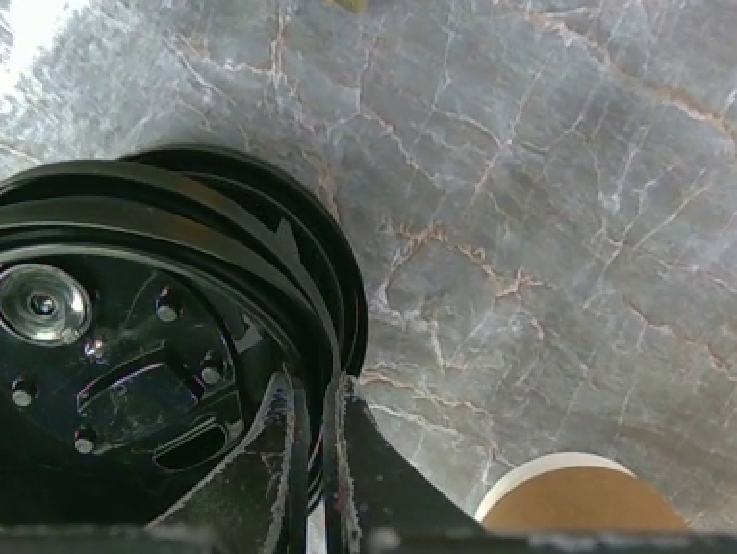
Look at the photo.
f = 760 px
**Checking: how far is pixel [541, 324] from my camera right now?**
approximately 9 inches

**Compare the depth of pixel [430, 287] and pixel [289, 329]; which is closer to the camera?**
pixel [289, 329]

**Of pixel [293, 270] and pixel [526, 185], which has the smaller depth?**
pixel [293, 270]

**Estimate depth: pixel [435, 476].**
approximately 10 inches

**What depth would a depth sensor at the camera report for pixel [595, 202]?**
approximately 9 inches

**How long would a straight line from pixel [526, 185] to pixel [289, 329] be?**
approximately 4 inches

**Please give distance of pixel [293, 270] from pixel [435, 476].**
approximately 5 inches

